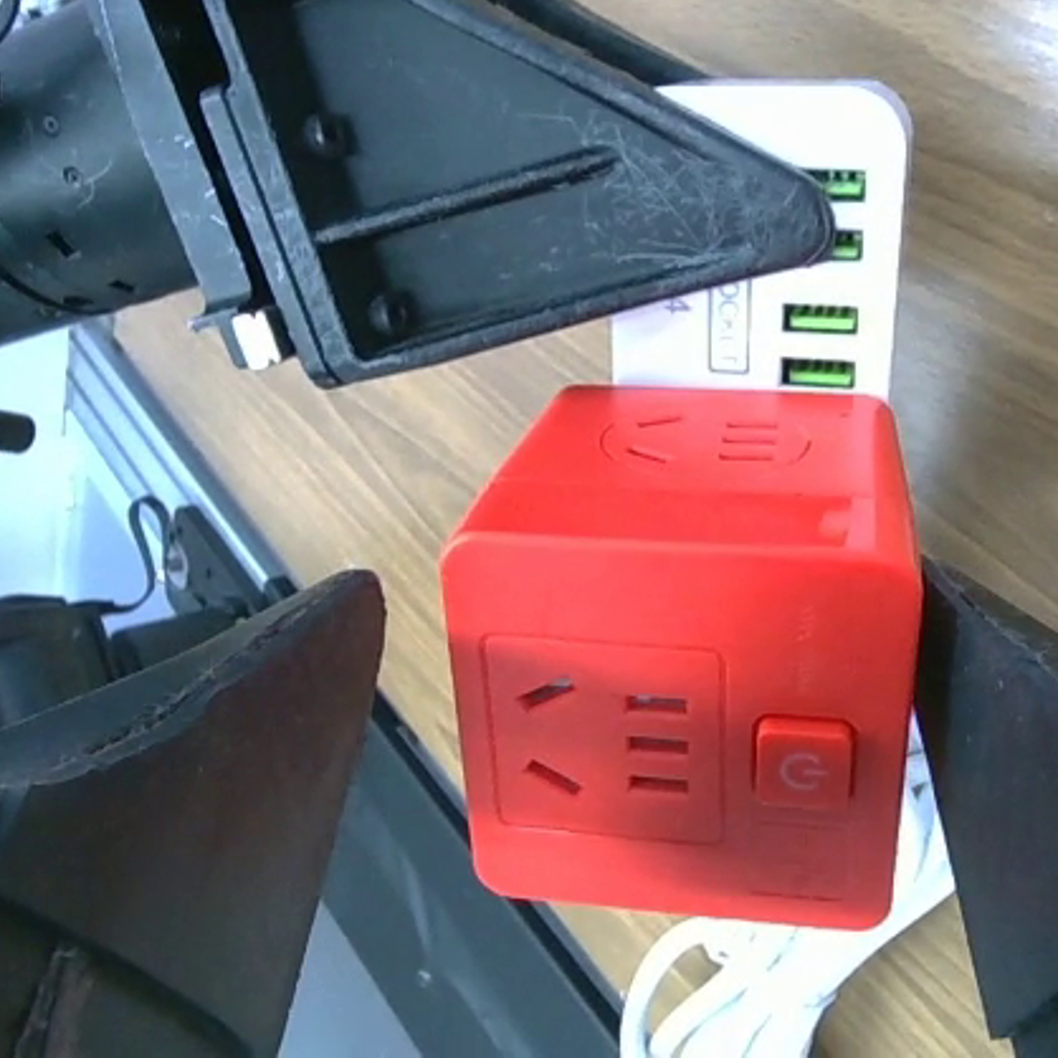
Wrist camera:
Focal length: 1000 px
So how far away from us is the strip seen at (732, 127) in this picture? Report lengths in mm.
159

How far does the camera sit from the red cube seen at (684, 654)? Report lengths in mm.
121

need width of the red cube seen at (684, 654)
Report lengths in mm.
57

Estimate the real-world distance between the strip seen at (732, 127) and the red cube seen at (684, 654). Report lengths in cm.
8.6

